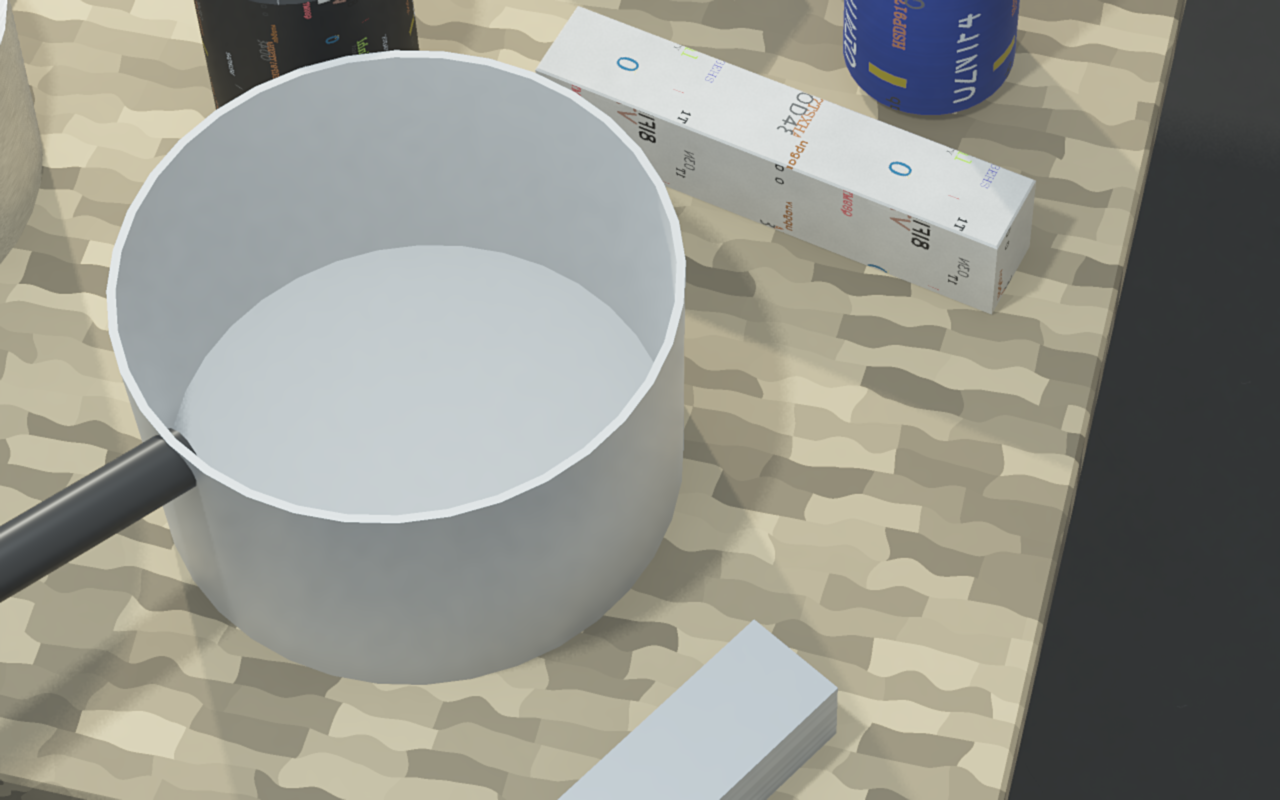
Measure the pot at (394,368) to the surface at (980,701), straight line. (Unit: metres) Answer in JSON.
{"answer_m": 0.26}
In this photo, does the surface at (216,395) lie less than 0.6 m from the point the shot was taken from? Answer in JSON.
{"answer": false}
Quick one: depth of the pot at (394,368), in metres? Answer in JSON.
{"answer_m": 1.37}
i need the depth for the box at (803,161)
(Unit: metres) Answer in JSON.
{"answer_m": 1.37}
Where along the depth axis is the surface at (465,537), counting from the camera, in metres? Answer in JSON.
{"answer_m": 1.22}
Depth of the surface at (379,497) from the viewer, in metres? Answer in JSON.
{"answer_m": 1.34}
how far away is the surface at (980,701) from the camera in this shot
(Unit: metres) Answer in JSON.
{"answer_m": 1.29}
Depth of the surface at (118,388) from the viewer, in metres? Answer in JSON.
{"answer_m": 1.38}
